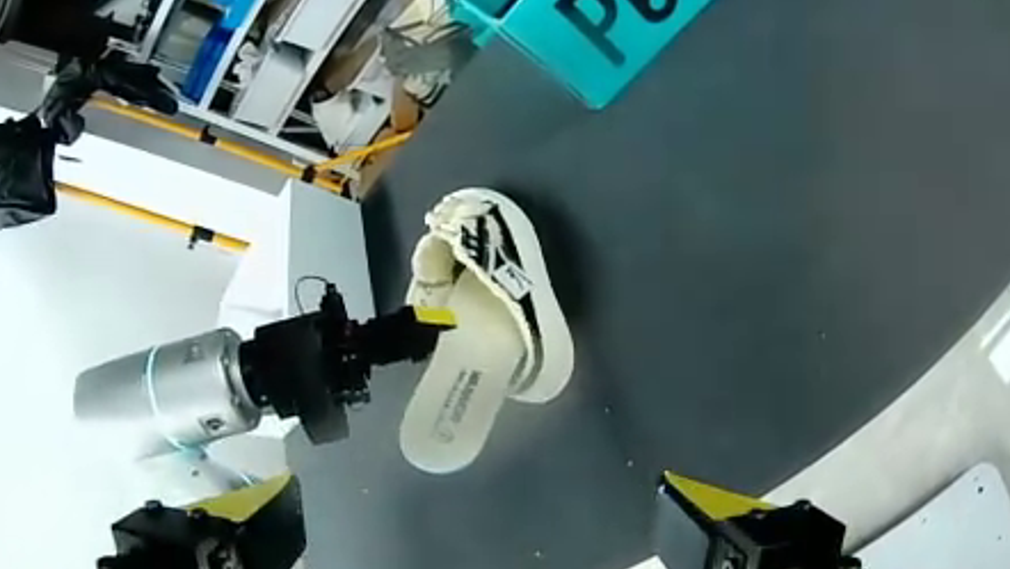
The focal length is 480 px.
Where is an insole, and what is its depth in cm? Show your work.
Position in the image: (460, 394)
Edge pixels: (427, 365), (507, 395)
Span in pixels = sqrt((507 - 427)**2 + (395 - 365)**2) = 85 px
Physical span ~ 7.0 cm
Depth = focal length * physical span / span in pixels = 480 * 7.0 / 85 = 39.5 cm
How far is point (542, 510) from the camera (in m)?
0.40
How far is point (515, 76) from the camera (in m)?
0.58
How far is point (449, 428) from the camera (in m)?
0.36
